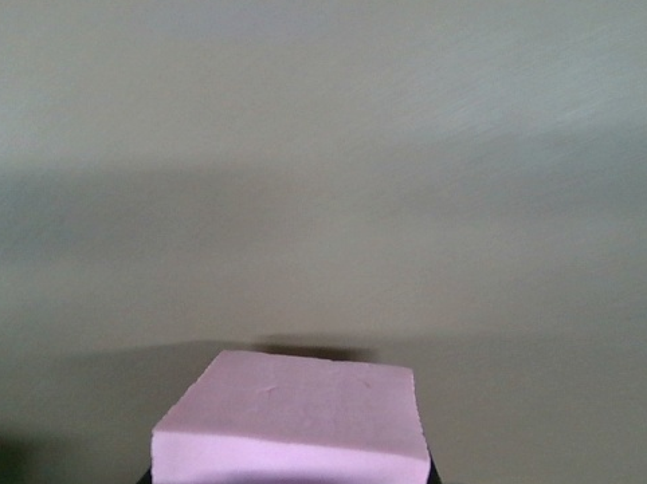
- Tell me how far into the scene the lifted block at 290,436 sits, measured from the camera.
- 5 inches or so.
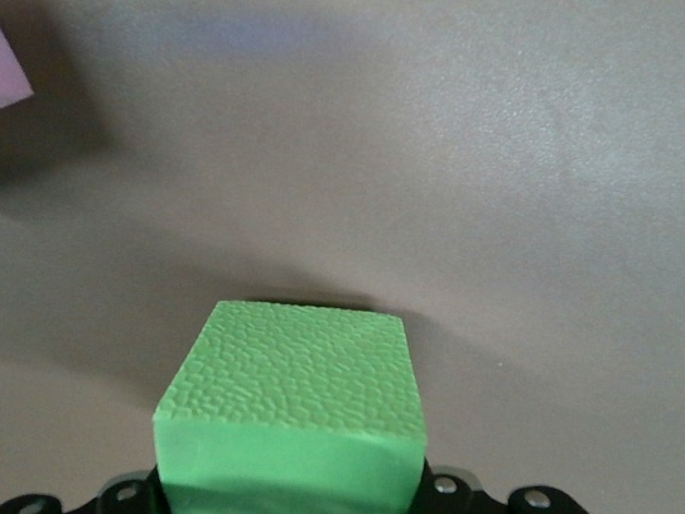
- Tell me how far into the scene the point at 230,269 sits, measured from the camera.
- 7 inches or so.
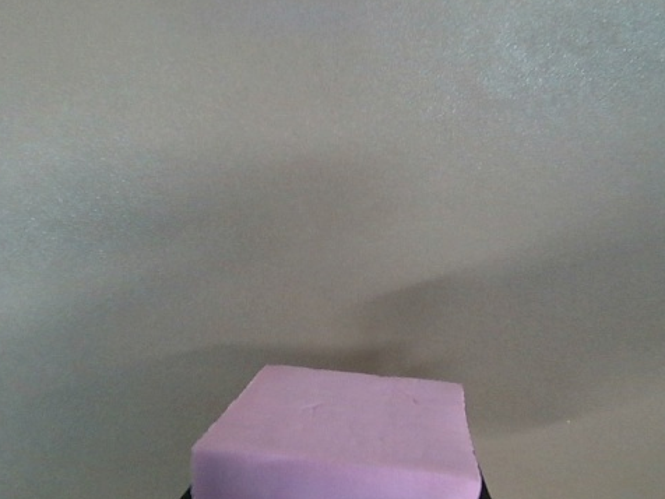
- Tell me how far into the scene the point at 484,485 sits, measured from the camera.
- 5 inches or so.
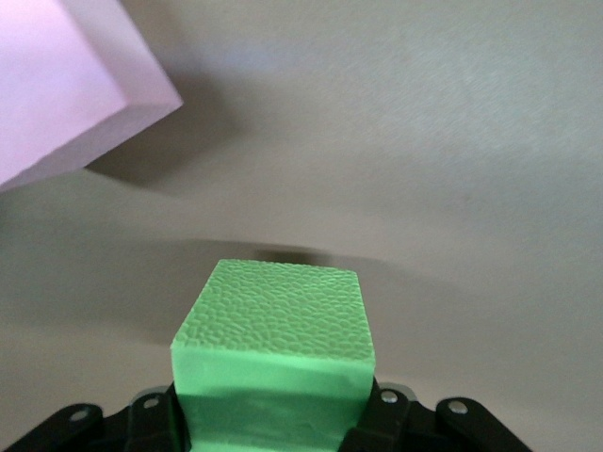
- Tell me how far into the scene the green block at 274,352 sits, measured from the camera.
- 4 inches or so.
